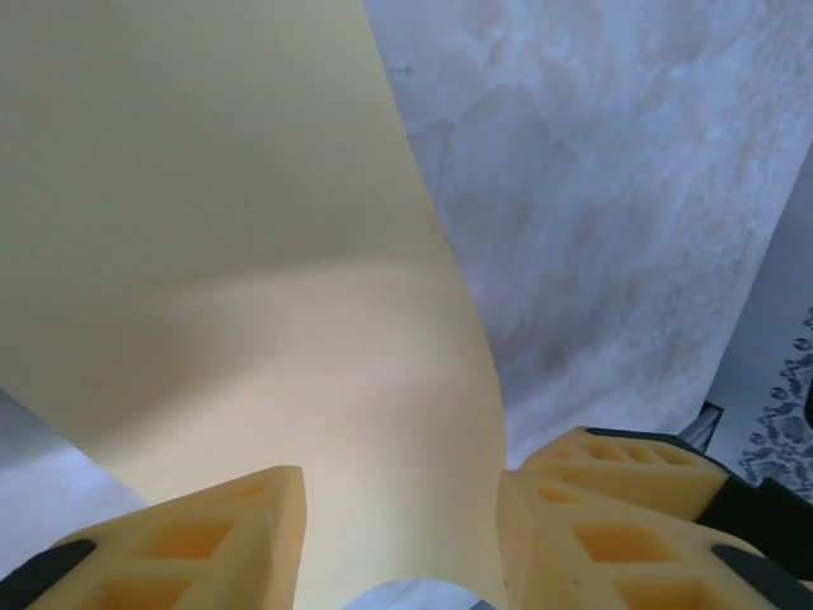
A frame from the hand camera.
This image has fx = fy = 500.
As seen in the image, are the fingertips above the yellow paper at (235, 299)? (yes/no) No
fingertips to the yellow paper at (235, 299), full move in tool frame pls Left 37 mm, up 25 mm, forward 31 mm
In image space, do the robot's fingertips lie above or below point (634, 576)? Above
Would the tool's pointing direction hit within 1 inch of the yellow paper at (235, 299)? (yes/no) No
